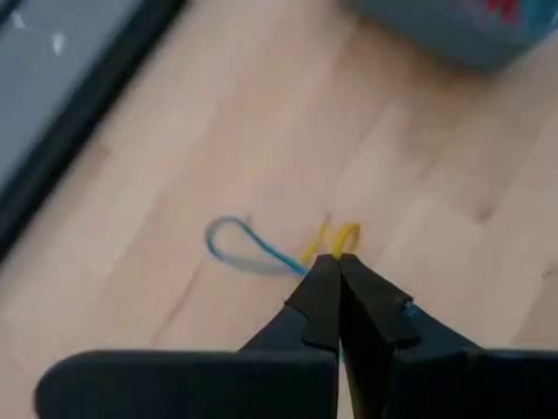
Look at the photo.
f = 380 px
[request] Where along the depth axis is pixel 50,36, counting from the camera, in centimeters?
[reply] 27.7cm
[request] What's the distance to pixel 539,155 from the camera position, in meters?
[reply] 0.228m
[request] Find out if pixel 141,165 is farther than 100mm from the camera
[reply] Yes
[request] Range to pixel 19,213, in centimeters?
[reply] 25.4cm
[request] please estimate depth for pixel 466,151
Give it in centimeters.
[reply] 23.4cm
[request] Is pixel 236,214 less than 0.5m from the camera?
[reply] Yes
